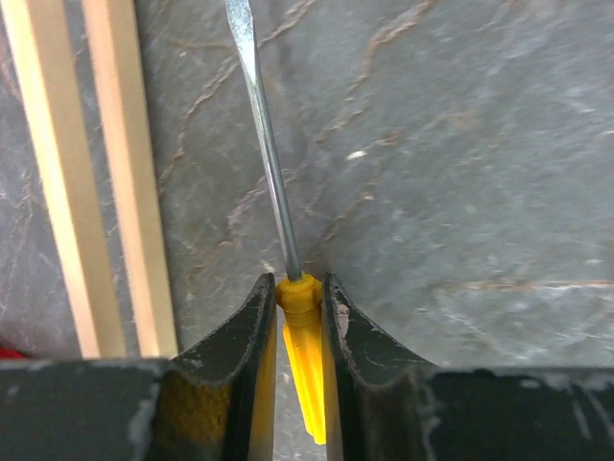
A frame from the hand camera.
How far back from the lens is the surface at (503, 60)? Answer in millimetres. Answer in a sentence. The range from the camera to the surface at (503, 60) is 104 millimetres.
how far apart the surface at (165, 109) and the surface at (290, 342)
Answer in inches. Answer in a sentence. A string stretched from the surface at (165, 109) to the surface at (290, 342) would measure 4.1 inches.
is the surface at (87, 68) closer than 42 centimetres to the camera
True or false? True
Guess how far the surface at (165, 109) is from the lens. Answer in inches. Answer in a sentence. Measured from the camera, the surface at (165, 109) is 6.5 inches away.
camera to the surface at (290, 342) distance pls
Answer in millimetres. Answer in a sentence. The z-distance from the camera to the surface at (290, 342) is 140 millimetres.
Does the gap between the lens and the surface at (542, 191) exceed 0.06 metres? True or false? True
